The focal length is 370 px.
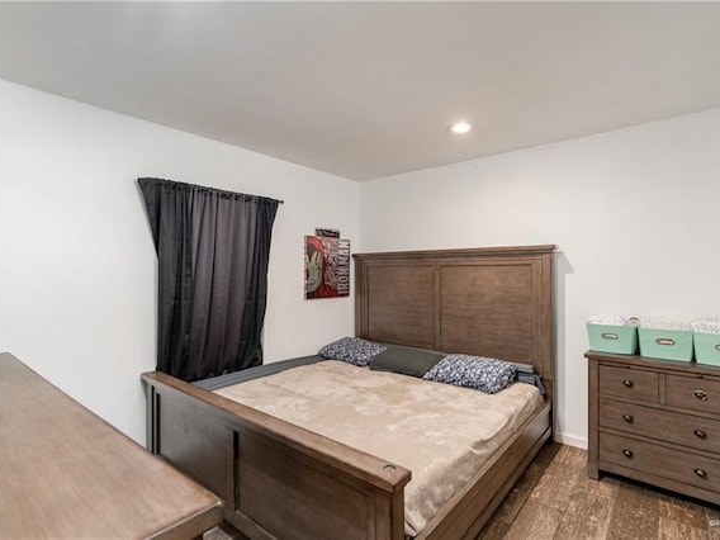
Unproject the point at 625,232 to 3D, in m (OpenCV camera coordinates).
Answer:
(1.96, -0.28, 2.64)

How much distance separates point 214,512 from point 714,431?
105 inches

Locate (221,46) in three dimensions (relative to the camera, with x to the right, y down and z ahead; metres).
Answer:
(-0.64, -1.03, 1.74)

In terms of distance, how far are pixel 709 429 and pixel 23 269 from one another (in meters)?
3.97

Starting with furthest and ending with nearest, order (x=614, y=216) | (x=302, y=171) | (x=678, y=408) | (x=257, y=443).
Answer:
(x=302, y=171) → (x=614, y=216) → (x=678, y=408) → (x=257, y=443)

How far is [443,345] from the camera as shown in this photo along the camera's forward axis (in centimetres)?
347

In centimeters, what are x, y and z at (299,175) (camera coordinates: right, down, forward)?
(-58, -92, 364)

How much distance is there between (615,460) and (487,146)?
2.46 m

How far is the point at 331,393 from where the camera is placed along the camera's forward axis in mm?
2627

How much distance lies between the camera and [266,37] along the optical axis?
1.66 metres

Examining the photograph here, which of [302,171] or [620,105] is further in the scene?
[302,171]

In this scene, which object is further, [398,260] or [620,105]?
[398,260]

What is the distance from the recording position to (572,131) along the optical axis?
2.68 m

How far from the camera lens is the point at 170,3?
1.47m

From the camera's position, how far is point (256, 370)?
3.07 m

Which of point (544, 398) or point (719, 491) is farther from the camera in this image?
point (544, 398)

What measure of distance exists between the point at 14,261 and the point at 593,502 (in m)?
3.59

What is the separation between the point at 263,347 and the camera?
3275 millimetres

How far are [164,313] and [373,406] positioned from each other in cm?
156

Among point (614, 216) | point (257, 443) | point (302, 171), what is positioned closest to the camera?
point (257, 443)

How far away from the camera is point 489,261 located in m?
3.20

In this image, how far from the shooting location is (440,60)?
1798mm

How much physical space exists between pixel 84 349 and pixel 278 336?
4.69 feet
